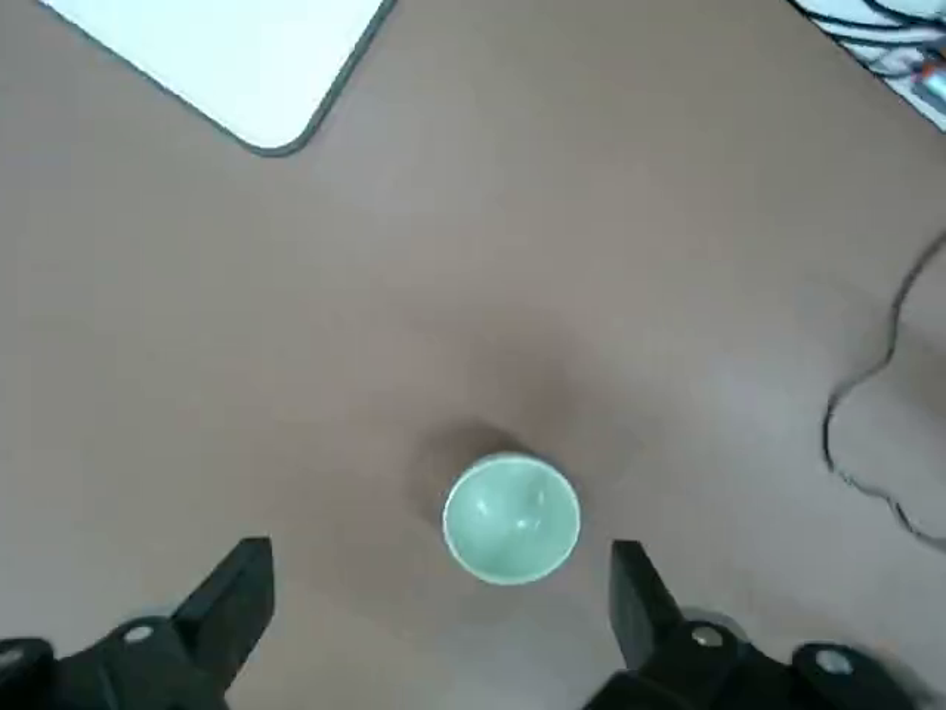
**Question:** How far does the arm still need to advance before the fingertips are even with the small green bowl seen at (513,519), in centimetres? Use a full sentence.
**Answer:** Looking down the gripper's axis, the fingertips are behind the small green bowl seen at (513,519) by 36.9 centimetres.

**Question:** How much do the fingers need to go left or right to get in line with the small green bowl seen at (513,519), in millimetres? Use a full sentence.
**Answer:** I need to move sideways to line up with the small green bowl seen at (513,519), and the move is 38 millimetres to the right.

